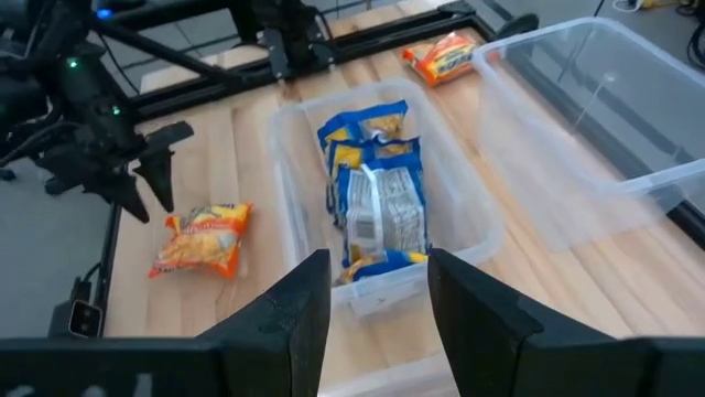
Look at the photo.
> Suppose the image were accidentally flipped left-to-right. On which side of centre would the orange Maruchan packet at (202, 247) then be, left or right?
right
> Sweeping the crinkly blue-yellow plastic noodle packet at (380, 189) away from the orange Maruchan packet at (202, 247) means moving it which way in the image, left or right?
right
